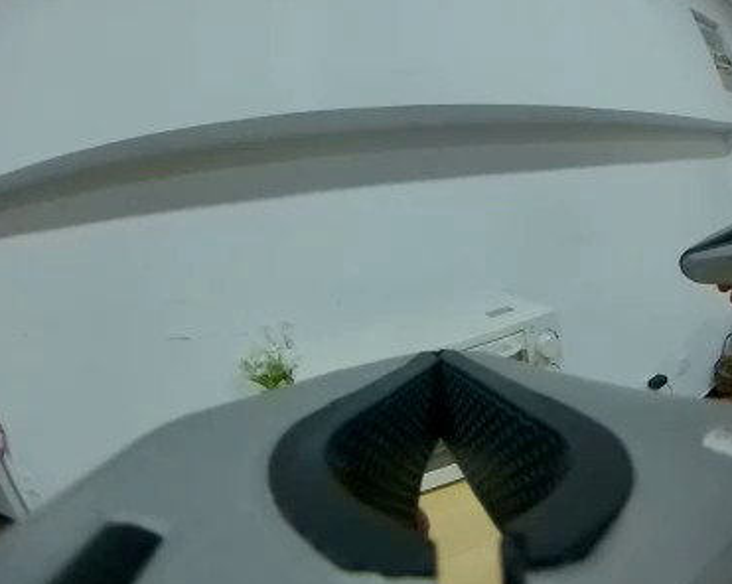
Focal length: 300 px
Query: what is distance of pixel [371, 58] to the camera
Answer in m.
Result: 0.566
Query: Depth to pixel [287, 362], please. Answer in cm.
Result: 79.8
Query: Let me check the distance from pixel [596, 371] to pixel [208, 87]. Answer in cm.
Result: 144.7
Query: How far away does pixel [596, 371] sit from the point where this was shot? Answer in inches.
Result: 34.8
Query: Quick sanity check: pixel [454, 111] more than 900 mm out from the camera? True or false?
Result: False.
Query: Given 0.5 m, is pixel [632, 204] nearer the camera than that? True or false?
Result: False.
